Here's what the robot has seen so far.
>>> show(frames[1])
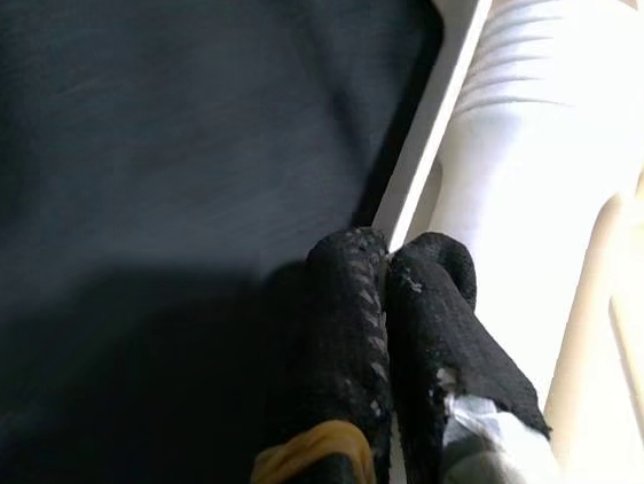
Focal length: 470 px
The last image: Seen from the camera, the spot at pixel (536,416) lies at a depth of 6cm.
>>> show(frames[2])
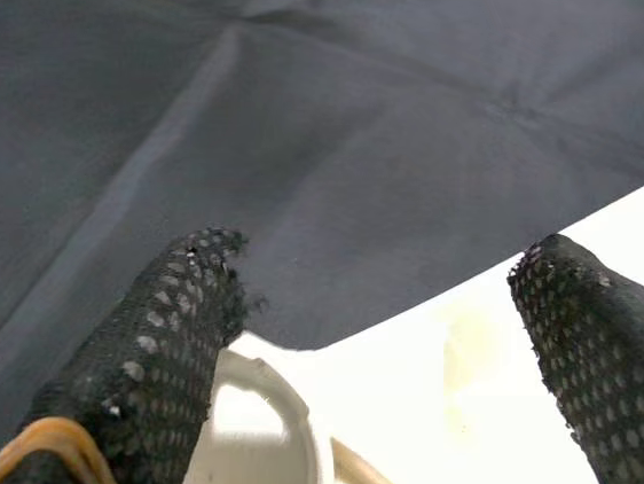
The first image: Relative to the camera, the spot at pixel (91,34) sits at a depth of 12cm.
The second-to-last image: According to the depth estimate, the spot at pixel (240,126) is 12cm from the camera.
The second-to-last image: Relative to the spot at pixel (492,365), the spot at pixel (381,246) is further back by 3cm.
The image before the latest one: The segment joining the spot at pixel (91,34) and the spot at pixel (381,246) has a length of 9cm.
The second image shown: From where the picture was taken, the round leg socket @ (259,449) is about 11cm away.
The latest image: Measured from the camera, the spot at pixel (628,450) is 6cm away.
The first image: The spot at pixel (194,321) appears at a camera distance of 11cm.
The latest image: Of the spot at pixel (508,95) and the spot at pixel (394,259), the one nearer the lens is the spot at pixel (394,259).
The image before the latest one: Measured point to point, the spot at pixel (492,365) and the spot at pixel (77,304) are 9cm apart.
